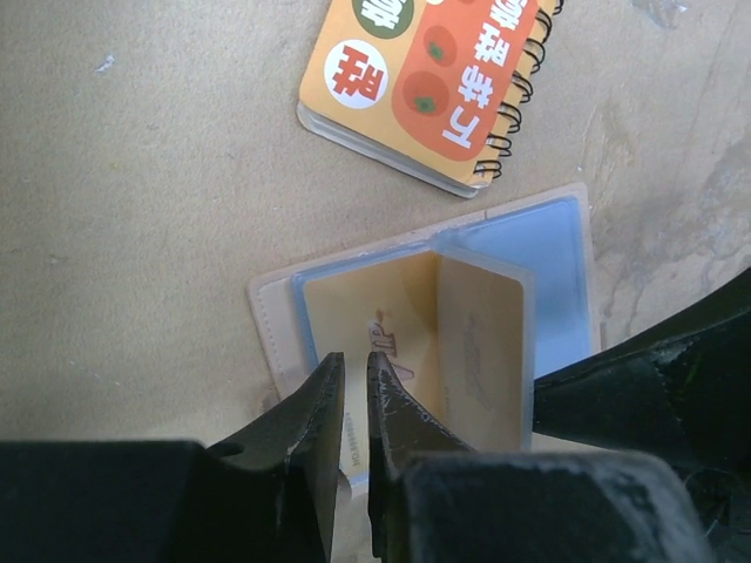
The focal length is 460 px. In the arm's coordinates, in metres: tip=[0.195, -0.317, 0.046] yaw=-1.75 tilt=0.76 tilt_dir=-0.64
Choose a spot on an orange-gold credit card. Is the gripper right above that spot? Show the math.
Orange-gold credit card: pixel (376, 317)
Where the gripper would land: (329, 338)
Gap right in the picture ≈ 0.019 m
Gap up in the picture ≈ 0.007 m
Picture right, in the arm's axes = (cos(yaw), sin(yaw)) = (cos(-1.75), sin(-1.75)) = (-0.178, -0.984)
Picture up, in the arm's axes = (-sin(yaw), cos(yaw)) = (0.984, -0.178)
Move = gap right × picture right + gap up × picture up = 0.019 × (-0.178, -0.984) + 0.007 × (0.984, -0.178) = (0.004, -0.020) m
New position = tip + move = (0.195, -0.317) + (0.004, -0.020) = (0.199, -0.337) m
Length of the move = √(0.004² + (-0.020)²) = 0.02040 m
Lined up (within 0.02 m)? 0.02040 ≥ 0.02, so no
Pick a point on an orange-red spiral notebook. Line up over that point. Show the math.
Orange-red spiral notebook: pixel (428, 76)
Where the gripper would land: (329, 338)
Gap right in the picture ≈ 0.035 m
Gap up in the picture ≈ 0.096 m
Picture right, in the arm's axes = (cos(yaw), sin(yaw)) = (cos(-1.75), sin(-1.75)) = (-0.178, -0.984)
Picture up, in the arm's axes = (-sin(yaw), cos(yaw)) = (0.984, -0.178)
Move = gap right × picture right + gap up × picture up = 0.035 × (-0.178, -0.984) + 0.096 × (0.984, -0.178) = (0.088, -0.052) m
New position = tip + move = (0.195, -0.317) + (0.088, -0.052) = (0.283, -0.369) m
Length of the move = √(0.088² + (-0.052)²) = 0.102 m
Already lined up (within 0.02 m)? 0.102 ≥ 0.02, so no
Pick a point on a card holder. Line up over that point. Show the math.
Card holder: pixel (272, 329)
Where the gripper would land: (329, 338)
Gap right in the picture ≈ -0.020 m
Gap up in the picture ≈ 0.005 m
Picture right, in the arm's axes = (cos(yaw), sin(yaw)) = (cos(-1.75), sin(-1.75)) = (-0.178, -0.984)
Picture up, in the arm's axes = (-sin(yaw), cos(yaw)) = (0.984, -0.178)
Move = gap right × picture right + gap up × picture up = -0.020 × (-0.178, -0.984) + 0.005 × (0.984, -0.178) = (0.008, 0.019) m
New position = tip + move = (0.195, -0.317) + (0.008, 0.019) = (0.203, -0.298) m
Length of the move = √(0.008² + 0.019²) = 0.021 m
Already lined up (within 0.02 m)? 0.021 ≥ 0.02, so no
